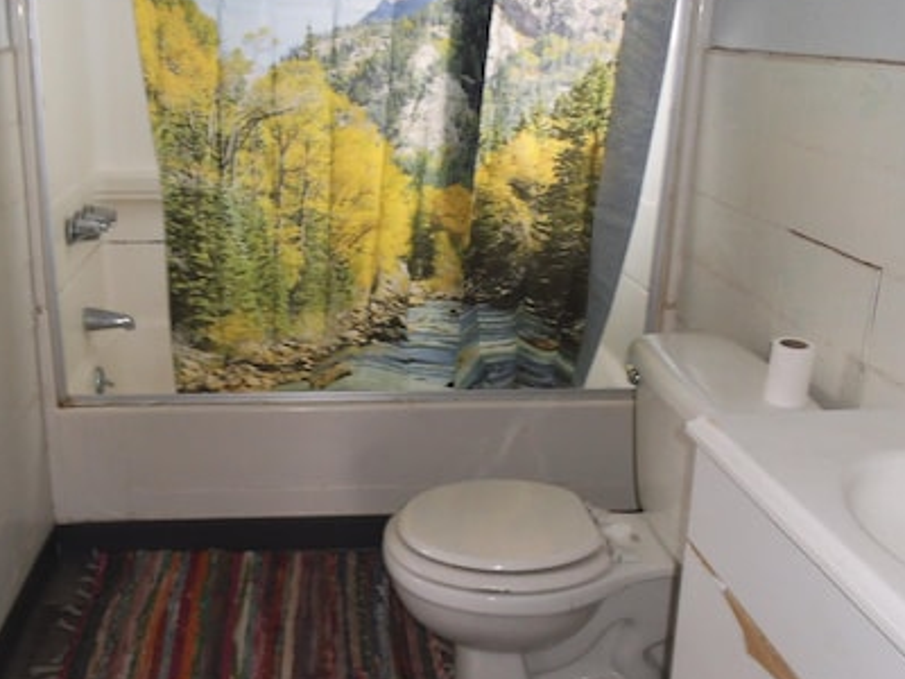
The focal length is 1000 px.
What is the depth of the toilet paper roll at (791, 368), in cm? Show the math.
Endpoints: (792, 336), (783, 408)
Real size ≈ 11.5 cm
Size in pixels = √((792 - 783)² + (408 - 336)²) = 73 px
Depth = focal length · real size / size in pixels = 1000 · 11.5 / 73 = 157.5 cm
